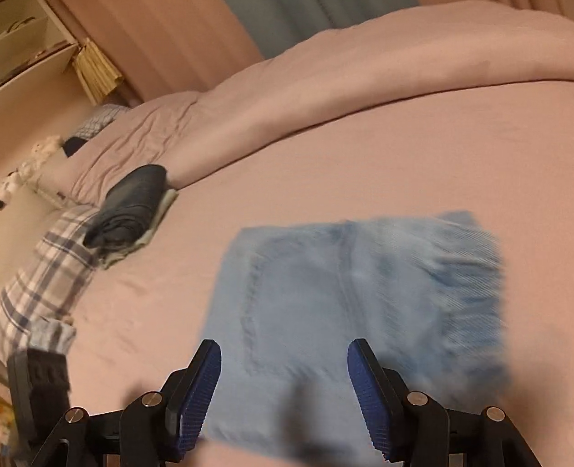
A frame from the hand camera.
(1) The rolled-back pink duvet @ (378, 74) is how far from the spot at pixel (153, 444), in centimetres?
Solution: around 51.2 centimetres
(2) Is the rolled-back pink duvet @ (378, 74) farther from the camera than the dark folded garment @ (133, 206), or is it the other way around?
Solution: the dark folded garment
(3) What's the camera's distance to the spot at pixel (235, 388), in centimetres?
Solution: around 19.0 centimetres
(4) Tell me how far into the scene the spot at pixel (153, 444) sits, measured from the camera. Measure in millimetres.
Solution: around 49 millimetres
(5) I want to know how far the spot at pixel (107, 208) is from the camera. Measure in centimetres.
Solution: around 58.2 centimetres
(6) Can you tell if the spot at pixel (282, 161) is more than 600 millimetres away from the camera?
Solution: nope
